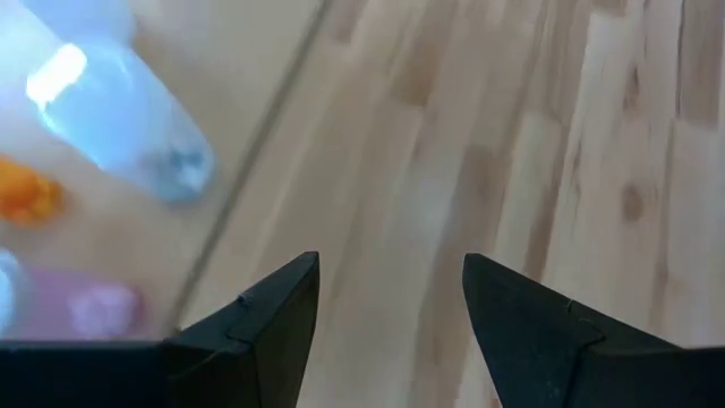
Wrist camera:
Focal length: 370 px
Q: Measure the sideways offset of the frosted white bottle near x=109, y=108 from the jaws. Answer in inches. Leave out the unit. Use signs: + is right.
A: -3.1
